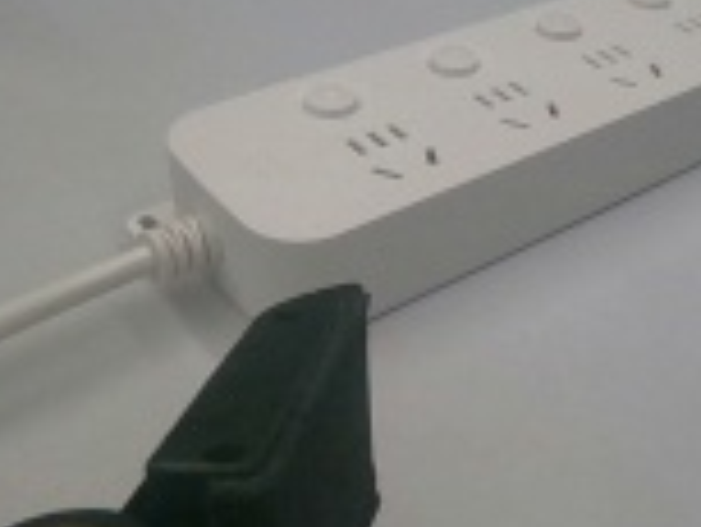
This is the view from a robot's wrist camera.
Please report the distance between the lens and the spot at (190, 181). Tell me briefly.
Answer: Depth: 10.1 inches.
How far from the spot at (240, 148) is the spot at (80, 80)? Tell me briefly.
Answer: I get 4.5 inches.
How far off is the spot at (48, 249) from whoever took this picture? Tell me briefly.
Answer: About 11.1 inches from the camera.
